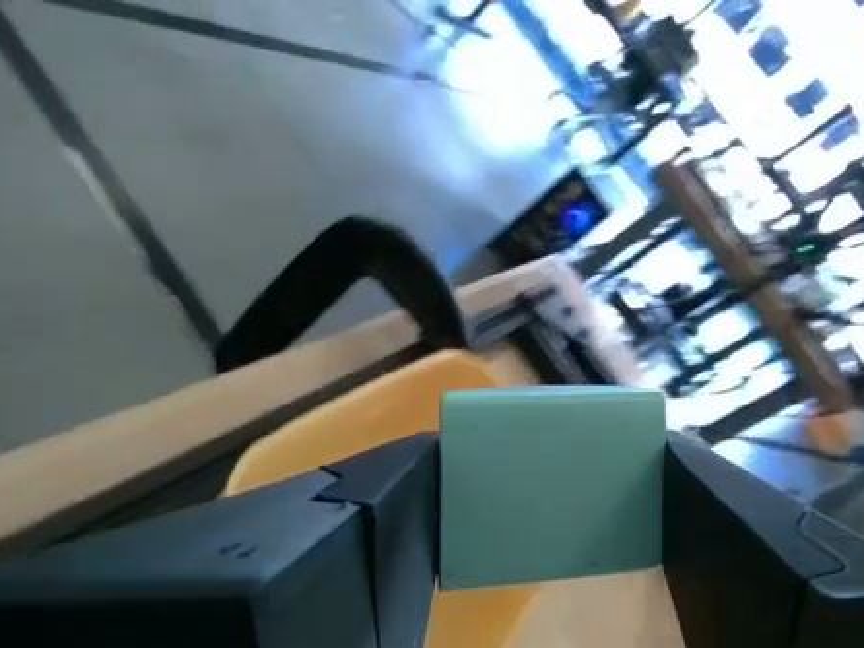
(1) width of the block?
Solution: 3.4 cm
